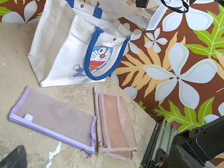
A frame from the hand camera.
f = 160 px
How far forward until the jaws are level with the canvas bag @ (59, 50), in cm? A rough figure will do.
The canvas bag @ (59, 50): 35 cm.
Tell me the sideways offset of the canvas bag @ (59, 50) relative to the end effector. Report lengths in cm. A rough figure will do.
That's 11 cm to the left.
